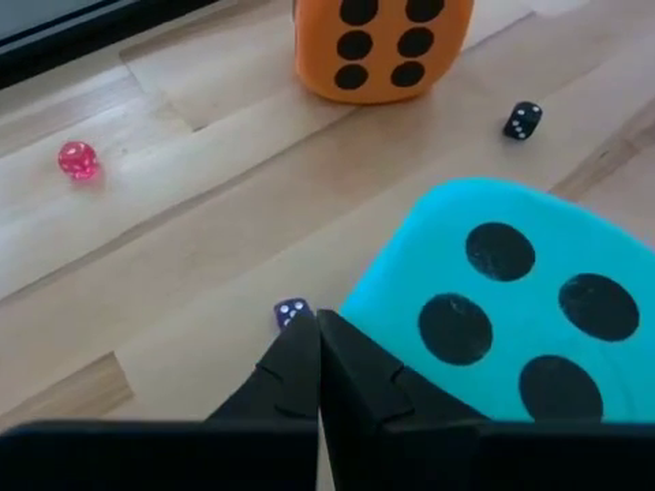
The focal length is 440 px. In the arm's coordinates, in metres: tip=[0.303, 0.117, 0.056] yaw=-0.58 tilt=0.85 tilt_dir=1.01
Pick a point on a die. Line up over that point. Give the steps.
Die: pixel (526, 116)
Where the gripper would land: (307, 388)
Offset right in the image ≈ 0.115 m
Offset up in the image ≈ 0.131 m
Image right, in the arm's axes = (cos(yaw), sin(yaw)) = (cos(-0.58), sin(-0.58)) = (0.836, -0.548)
Image up, in the arm's axes = (-sin(yaw), cos(yaw)) = (0.548, 0.836)
Move = offset right × image right + offset up × image up = 0.115 × (0.836, -0.548) + 0.131 × (0.548, 0.836) = (0.168, 0.046) m
Goal = tip + move = (0.303, 0.117) + (0.168, 0.046) = (0.471, 0.163) m
Length of the move = √(0.168² + 0.046²) = 0.174 m
Already lined up (within 0.02 m)? 0.174 ≥ 0.02, so no
